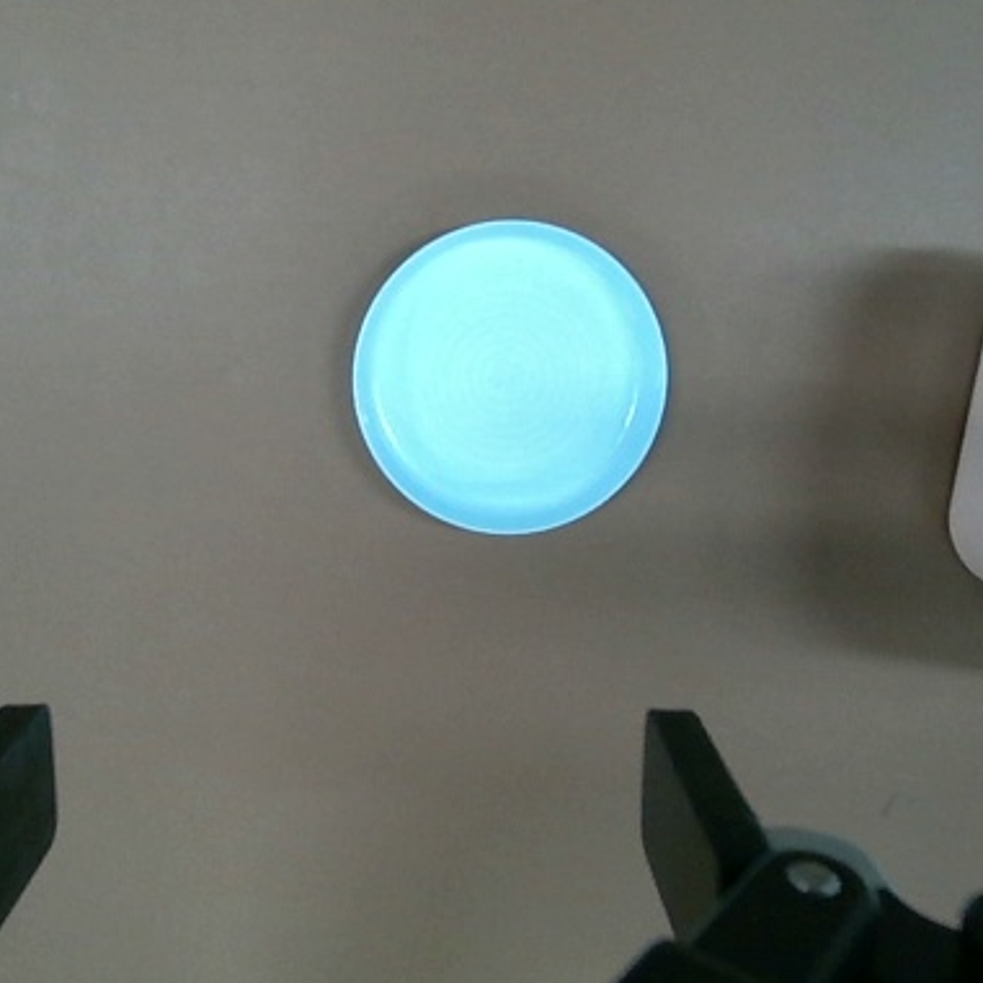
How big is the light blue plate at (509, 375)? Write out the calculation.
Physical size: about 18.6 cm
Edges: (510, 220), (510, 532)
Apparent size = 532 - 220 = 312 px
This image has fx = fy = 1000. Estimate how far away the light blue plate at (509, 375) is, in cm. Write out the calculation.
Depth = focal length * physical size / apparent size = 1000 * 18.6 / 312 = 59.6 cm
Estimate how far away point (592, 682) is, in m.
0.63
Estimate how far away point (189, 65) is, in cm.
58.9
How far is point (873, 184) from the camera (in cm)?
60.9
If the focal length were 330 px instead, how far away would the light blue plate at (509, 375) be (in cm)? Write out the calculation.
Depth = focal length * physical size / apparent size = 330 * 18.6 / 312 = 19.7 cm
